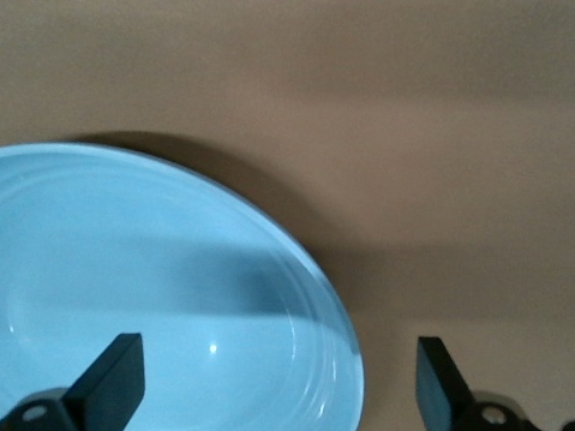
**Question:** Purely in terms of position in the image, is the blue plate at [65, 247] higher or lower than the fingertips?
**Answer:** higher

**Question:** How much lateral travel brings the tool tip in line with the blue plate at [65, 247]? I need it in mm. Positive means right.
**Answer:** -89

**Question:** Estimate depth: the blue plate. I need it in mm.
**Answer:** 184

